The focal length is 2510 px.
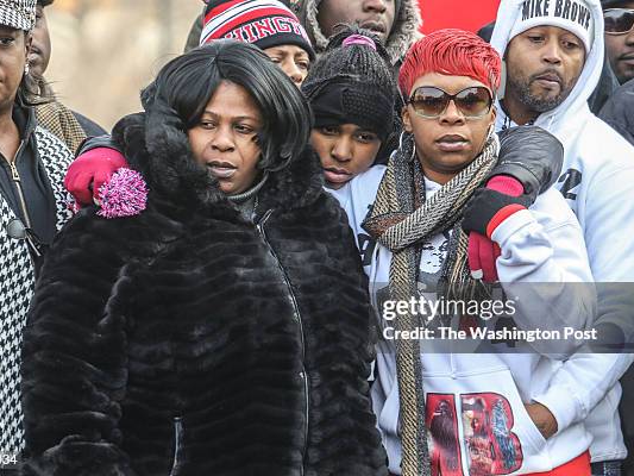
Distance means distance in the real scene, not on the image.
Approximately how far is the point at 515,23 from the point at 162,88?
2.02m

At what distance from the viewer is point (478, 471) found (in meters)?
6.73

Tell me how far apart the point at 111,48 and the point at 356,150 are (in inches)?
291

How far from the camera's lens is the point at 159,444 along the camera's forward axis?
20.0ft

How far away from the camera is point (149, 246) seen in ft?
20.2

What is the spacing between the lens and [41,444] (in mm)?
5844

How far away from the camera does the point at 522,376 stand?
6.80 meters

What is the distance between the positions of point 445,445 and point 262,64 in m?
1.14

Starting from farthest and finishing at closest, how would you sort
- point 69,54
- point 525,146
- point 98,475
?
point 69,54 > point 525,146 > point 98,475

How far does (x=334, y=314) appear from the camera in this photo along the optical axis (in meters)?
6.65

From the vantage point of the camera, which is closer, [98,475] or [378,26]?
[98,475]

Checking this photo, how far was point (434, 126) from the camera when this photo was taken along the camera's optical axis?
7014mm

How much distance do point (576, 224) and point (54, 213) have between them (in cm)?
144

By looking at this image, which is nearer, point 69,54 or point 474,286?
point 474,286

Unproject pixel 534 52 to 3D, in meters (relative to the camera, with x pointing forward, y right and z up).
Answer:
(8.07, 0.70, 0.59)

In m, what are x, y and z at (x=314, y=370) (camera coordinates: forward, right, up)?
(6.55, -0.01, -0.35)

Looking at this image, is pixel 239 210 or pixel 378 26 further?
pixel 378 26

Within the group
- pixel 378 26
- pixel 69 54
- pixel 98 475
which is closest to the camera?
pixel 98 475

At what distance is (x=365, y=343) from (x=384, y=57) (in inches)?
66.6

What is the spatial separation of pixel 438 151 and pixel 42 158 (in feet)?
3.66

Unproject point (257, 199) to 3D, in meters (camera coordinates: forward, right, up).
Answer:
(6.76, -0.16, 0.10)

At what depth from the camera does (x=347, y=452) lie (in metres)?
6.56

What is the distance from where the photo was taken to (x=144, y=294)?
20.0 feet
